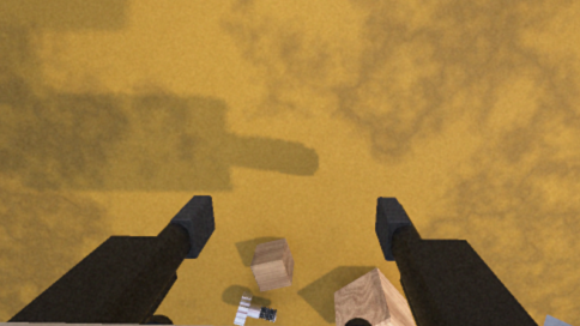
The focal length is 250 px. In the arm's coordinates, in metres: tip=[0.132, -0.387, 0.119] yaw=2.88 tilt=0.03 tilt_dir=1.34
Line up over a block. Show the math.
Block: at (272, 265)
Going straight down, the gripper lands at: (301, 168)
Offset right in the picture: about -0.017 m
Offset up in the picture: about -0.054 m
Picture right, in the arm's axes = (cos(yaw), sin(yaw)) = (cos(2.88), sin(2.88)) = (-0.966, 0.259)
Picture up, in the arm's axes = (-sin(yaw), cos(yaw)) = (-0.259, -0.966)
Move = offset right * picture right + offset up * picture up = -0.017 * (-0.966, 0.259) + (-0.054) * (-0.259, -0.966) = (0.030, 0.048) m
New position = tip + move = (0.132, -0.387) + (0.030, 0.048) = (0.162, -0.339) m
Length of the move = sqrt(0.030^2 + 0.048^2) = 0.057 m
Lined up already (within 0.02 m)? 0.057 >= 0.02, so no
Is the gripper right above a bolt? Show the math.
Bolt: at (253, 311)
Going straight down, the gripper lands at: (301, 168)
Offset right in the picture: about -0.033 m
Offset up in the picture: about -0.101 m
Picture right, in the arm's axes = (cos(yaw), sin(yaw)) = (cos(2.88), sin(2.88)) = (-0.966, 0.259)
Picture up, in the arm's axes = (-sin(yaw), cos(yaw)) = (-0.259, -0.966)
Move = offset right * picture right + offset up * picture up = -0.033 * (-0.966, 0.259) + (-0.101) * (-0.259, -0.966) = (0.058, 0.089) m
New position = tip + move = (0.132, -0.387) + (0.058, 0.089) = (0.190, -0.298) m
Length of the move = sqrt(0.058^2 + 0.089^2) = 0.106 m
Lined up (within 0.02 m)? 0.106 >= 0.02, so no
